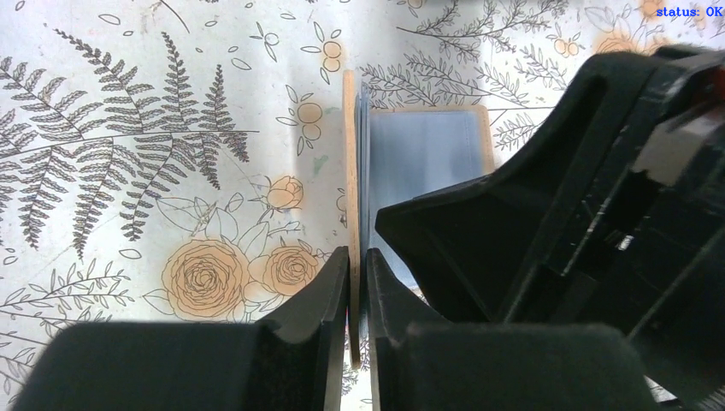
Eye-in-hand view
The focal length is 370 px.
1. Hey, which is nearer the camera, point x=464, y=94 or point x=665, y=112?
Point x=665, y=112
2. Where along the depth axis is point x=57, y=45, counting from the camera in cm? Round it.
16 centimeters
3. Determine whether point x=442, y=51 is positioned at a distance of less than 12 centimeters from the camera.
No
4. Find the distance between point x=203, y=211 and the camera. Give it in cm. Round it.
18 centimeters
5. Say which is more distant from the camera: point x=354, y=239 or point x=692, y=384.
Point x=354, y=239
